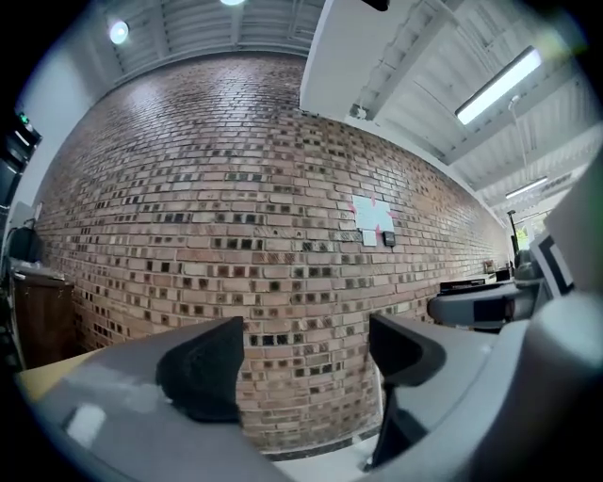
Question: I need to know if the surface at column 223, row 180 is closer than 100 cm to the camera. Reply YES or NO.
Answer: YES

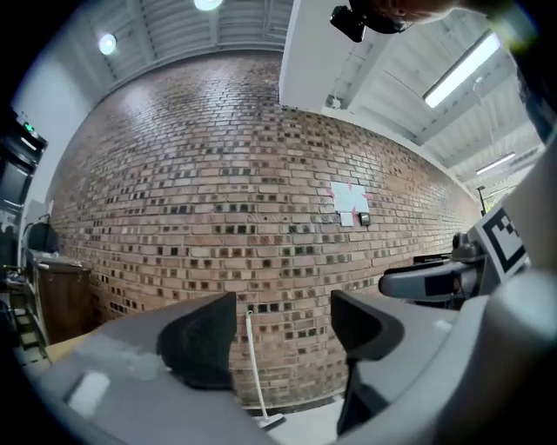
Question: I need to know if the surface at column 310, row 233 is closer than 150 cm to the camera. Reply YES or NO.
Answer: YES

